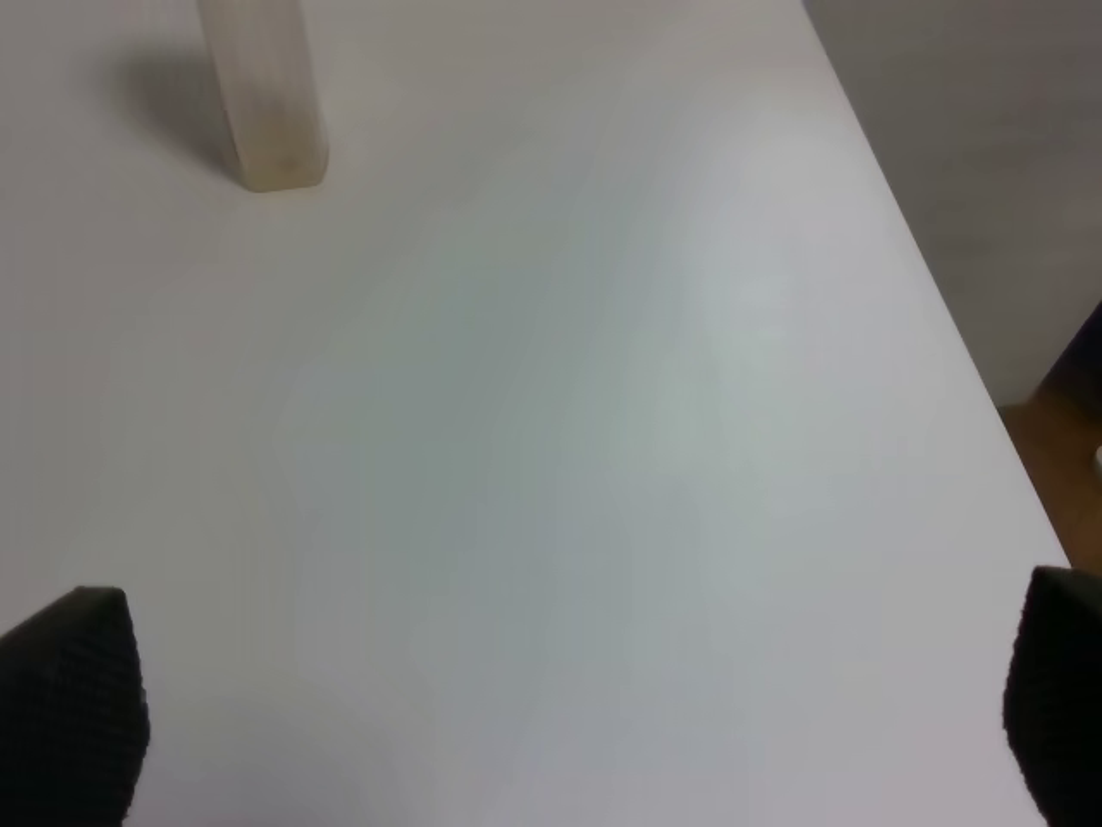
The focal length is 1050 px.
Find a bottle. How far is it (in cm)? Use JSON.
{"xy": [259, 47], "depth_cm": 44.5}
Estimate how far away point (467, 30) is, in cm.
59.2
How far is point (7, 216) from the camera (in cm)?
46.7
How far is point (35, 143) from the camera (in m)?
0.50
